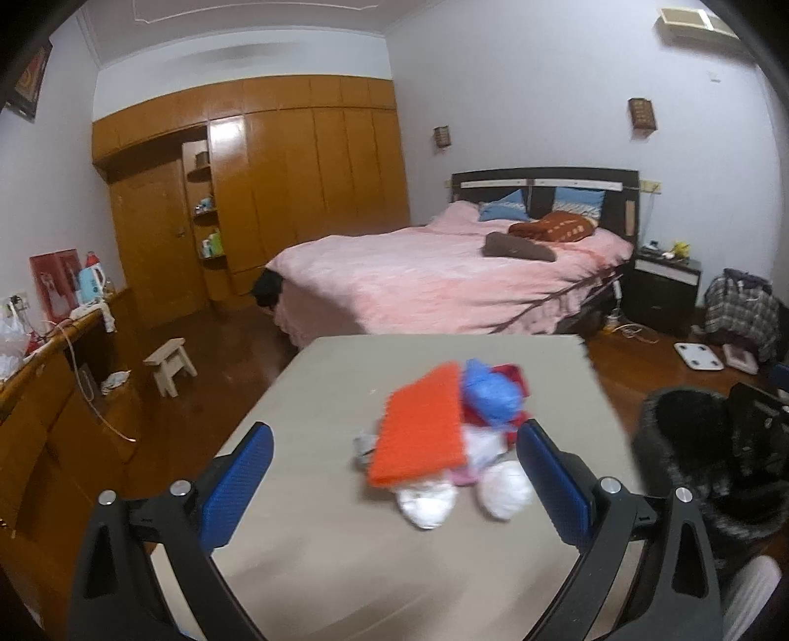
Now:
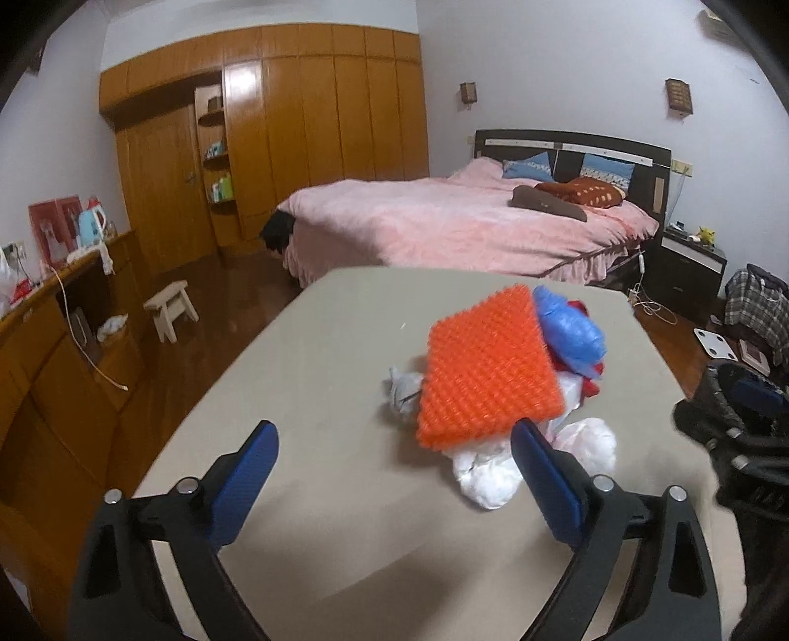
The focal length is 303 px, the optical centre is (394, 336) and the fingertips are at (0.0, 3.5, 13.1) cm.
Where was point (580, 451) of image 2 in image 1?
[493, 489]
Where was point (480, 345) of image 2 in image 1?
[416, 413]
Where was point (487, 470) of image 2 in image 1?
[422, 501]
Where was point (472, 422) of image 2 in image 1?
[405, 468]
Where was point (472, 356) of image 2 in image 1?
[410, 421]
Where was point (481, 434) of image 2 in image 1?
[412, 476]
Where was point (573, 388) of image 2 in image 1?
[494, 440]
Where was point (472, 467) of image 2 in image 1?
[410, 499]
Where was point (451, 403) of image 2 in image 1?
[393, 455]
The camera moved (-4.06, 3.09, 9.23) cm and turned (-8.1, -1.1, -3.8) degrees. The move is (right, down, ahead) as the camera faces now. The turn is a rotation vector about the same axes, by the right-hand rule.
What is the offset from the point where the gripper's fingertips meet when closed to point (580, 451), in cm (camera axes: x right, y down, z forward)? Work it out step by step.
Match in image 1: (493, 489)
Lens distortion: too large to triangulate
Depth by eye ≈ 17.5 cm
Right of the camera ≈ 13.3 cm
Down from the camera ≈ 8.2 cm
From the fingertips = (right, down, depth) − fingertips = (13.3, 8.2, 17.5) − (0.0, 3.5, 13.1) = (13.3, 4.7, 4.4) cm
Between the fingers? no
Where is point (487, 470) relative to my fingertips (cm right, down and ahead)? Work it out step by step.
Match in image 1: (422, 501)
Lens distortion: too large to triangulate
Depth by eye ≈ 18.5 cm
Right of the camera ≈ 6.3 cm
Down from the camera ≈ 9.1 cm
From the fingertips = (right, down, depth) − fingertips = (6.3, 9.1, 18.5) − (0.0, 3.5, 13.1) = (6.3, 5.6, 5.4) cm
Between the fingers? no
